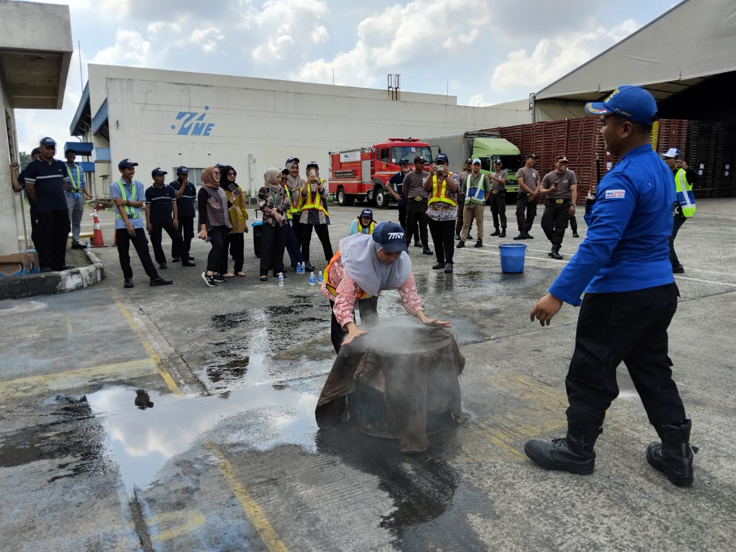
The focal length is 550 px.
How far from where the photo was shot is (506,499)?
105 inches

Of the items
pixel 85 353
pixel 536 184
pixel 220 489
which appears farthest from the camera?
pixel 536 184

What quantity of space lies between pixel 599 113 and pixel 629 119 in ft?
0.89

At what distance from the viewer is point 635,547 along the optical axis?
228cm

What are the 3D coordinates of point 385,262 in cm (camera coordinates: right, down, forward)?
(11, -8, 335)

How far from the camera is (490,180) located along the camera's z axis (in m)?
12.7

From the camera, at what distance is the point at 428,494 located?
2.71m

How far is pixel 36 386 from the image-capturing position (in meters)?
4.19

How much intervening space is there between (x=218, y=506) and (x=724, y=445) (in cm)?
278

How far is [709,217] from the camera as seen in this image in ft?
56.7

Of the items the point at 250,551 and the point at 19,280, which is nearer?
the point at 250,551

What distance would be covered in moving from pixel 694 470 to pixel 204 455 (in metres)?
2.65

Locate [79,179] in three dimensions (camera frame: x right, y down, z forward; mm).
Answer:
(-5770, -1929, 10969)

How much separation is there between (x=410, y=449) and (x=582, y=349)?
1.08 meters

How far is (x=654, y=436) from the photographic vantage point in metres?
3.24

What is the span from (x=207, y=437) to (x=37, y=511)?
966 millimetres

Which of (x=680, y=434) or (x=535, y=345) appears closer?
(x=680, y=434)

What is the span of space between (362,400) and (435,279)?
502 centimetres

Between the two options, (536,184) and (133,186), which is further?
(536,184)

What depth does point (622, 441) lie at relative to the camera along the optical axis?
320 centimetres

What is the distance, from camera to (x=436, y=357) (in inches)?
125

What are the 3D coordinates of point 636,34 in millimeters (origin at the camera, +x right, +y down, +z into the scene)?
(10674, -9596, 21750)

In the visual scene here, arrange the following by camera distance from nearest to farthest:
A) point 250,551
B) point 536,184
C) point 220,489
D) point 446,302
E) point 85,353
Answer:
point 250,551
point 220,489
point 85,353
point 446,302
point 536,184
